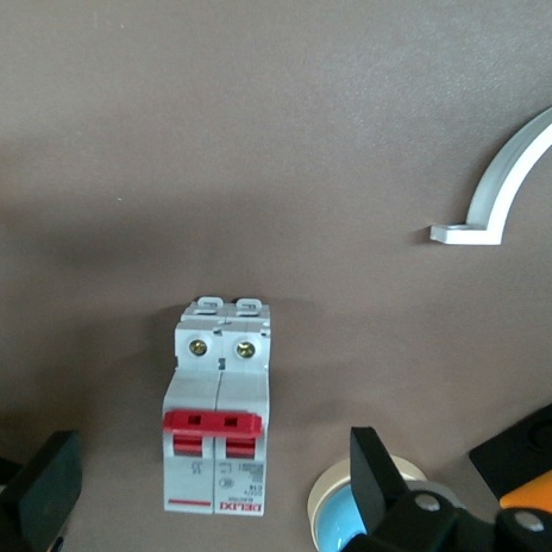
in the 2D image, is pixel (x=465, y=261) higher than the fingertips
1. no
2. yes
2

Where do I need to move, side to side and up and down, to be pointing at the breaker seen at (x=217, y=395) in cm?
right 0.1 centimetres; up 1.7 centimetres

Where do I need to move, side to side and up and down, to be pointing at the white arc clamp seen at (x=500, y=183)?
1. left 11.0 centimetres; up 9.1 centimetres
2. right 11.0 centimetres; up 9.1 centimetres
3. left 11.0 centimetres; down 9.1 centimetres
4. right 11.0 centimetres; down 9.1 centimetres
2

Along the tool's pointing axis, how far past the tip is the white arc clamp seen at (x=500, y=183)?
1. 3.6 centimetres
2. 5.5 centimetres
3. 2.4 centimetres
3

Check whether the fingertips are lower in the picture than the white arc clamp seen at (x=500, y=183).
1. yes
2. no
1

